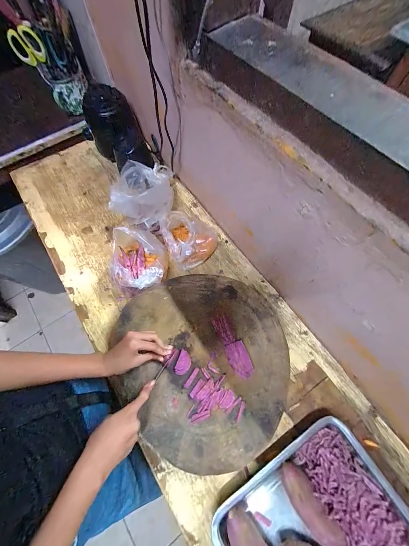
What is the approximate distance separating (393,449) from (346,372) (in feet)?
0.486

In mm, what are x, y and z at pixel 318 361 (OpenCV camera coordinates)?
(257, 199, 489)

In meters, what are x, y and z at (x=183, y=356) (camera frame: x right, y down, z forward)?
(-0.042, 0.168, 0.440)

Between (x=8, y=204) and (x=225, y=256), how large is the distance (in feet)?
2.741

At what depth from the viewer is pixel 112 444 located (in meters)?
0.320

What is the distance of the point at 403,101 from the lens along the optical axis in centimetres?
24.7

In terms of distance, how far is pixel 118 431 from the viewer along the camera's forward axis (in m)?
0.333

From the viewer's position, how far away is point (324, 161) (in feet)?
0.914

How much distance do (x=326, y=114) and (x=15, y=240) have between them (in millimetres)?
1063

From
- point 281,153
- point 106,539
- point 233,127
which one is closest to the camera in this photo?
point 281,153

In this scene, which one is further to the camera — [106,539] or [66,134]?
[106,539]

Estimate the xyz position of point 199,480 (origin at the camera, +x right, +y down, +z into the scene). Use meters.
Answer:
(-0.010, 0.398, 0.417)

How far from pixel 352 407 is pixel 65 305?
1419 millimetres

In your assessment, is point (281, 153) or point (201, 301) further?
point (201, 301)

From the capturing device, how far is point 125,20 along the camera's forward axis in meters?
0.500

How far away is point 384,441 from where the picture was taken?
0.428 meters

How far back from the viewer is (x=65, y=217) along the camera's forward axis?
0.638 meters

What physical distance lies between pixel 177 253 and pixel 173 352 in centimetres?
24.1

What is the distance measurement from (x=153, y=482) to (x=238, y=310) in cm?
42.1

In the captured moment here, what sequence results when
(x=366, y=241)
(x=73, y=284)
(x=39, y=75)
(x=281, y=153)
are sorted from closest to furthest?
1. (x=366, y=241)
2. (x=281, y=153)
3. (x=73, y=284)
4. (x=39, y=75)

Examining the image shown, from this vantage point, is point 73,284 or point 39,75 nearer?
point 73,284

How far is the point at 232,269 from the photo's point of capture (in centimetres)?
58.2

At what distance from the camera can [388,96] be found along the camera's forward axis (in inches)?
9.93
